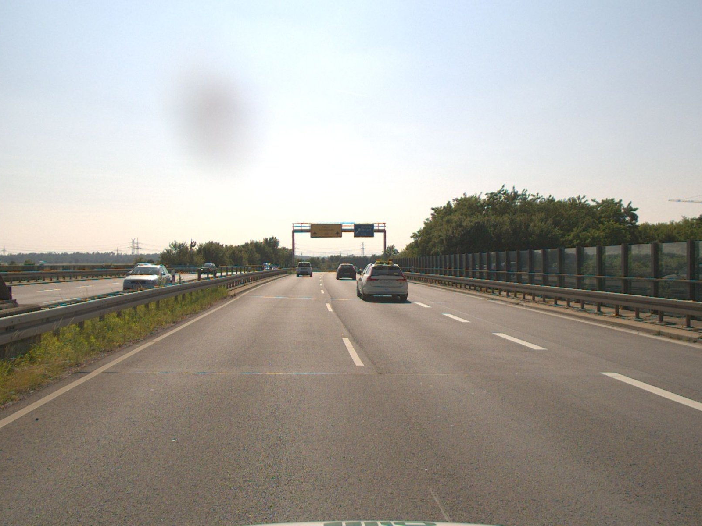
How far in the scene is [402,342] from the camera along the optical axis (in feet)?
45.8

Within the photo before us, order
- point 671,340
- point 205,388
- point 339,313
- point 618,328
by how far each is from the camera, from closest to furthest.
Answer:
1. point 205,388
2. point 671,340
3. point 618,328
4. point 339,313

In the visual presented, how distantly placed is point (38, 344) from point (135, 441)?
14.4 feet

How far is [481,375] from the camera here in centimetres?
979

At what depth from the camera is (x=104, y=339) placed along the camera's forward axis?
12.3 metres

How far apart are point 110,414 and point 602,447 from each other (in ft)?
15.2

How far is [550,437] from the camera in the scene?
21.0ft

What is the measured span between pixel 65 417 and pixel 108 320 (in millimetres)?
6679

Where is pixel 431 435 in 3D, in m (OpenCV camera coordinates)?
(0.72, 1.47, 6.34)

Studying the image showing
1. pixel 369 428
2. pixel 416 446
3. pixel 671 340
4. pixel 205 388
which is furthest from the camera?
pixel 671 340

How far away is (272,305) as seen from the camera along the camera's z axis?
981 inches

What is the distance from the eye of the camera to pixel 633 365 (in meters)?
11.3

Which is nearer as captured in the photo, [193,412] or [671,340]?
[193,412]

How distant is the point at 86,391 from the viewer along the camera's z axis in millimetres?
8282

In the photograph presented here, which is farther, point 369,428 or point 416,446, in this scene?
point 369,428

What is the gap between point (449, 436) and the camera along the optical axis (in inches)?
247

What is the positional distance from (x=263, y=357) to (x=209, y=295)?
1452 centimetres

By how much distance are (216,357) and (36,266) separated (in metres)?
43.6

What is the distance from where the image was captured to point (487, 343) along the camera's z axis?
14.1 m

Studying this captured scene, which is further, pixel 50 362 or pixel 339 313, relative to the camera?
pixel 339 313

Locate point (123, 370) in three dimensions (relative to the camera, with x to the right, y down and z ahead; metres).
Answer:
(-3.17, 1.43, 9.84)

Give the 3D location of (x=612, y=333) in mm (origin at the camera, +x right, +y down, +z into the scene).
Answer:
(6171, 1581, 16810)

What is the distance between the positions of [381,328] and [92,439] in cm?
1111
